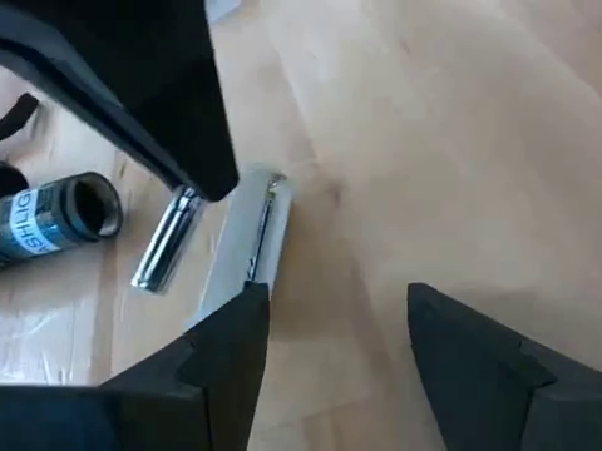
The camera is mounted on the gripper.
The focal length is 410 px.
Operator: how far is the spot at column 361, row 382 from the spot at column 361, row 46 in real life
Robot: 5.3 inches
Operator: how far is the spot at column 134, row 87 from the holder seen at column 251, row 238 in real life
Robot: 2.5 inches
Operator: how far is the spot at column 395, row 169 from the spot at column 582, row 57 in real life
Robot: 2.7 inches
